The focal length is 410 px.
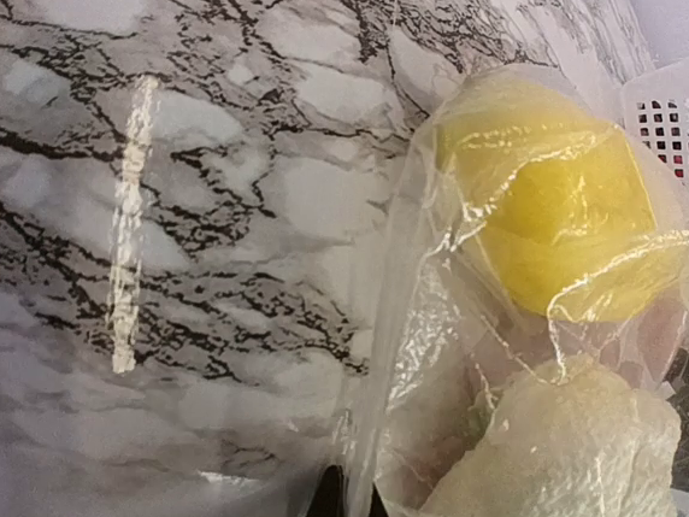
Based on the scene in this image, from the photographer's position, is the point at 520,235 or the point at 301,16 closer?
the point at 301,16

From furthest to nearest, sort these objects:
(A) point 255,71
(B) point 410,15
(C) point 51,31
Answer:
1. (B) point 410,15
2. (A) point 255,71
3. (C) point 51,31

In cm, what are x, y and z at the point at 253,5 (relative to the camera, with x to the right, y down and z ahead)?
(-1.9, -5.2, 7.2)

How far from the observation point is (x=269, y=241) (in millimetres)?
79

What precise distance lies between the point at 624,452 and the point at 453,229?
2.99 inches

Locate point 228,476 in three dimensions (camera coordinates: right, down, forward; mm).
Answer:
(-24, 46, 75)

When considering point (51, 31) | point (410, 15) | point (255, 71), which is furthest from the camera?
point (410, 15)

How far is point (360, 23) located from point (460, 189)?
5.2 cm

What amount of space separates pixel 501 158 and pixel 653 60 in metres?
0.670

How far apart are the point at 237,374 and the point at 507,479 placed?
0.063m

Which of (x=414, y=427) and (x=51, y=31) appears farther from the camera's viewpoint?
(x=414, y=427)

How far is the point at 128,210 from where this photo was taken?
61mm

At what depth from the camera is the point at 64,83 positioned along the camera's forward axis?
0.169ft

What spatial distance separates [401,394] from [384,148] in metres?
0.064

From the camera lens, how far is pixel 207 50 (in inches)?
2.64

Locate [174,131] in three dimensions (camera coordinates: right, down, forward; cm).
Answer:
(-3.0, -2.2, 6.5)

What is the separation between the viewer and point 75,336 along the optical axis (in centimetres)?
5.6

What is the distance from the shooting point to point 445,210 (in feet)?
0.358

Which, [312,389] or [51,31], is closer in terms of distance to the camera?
[51,31]

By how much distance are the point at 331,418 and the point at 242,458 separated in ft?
0.079

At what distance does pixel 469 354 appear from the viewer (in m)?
0.116

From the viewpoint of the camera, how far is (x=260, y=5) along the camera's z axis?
73 mm

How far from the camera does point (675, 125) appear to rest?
220 mm
